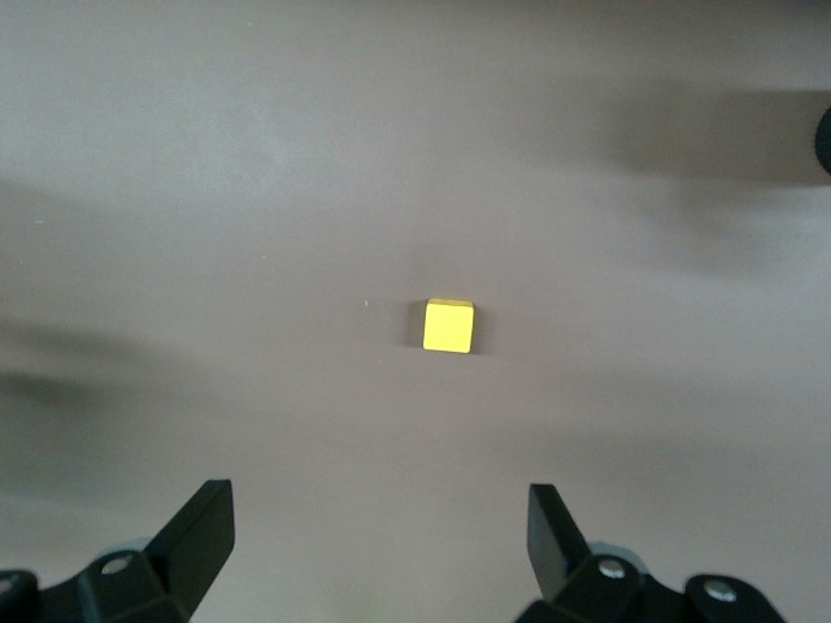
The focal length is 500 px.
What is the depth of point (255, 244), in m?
0.586
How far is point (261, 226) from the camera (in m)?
0.583
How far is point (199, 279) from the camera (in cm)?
59.7
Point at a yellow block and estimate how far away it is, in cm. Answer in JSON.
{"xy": [448, 318], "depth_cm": 53.3}
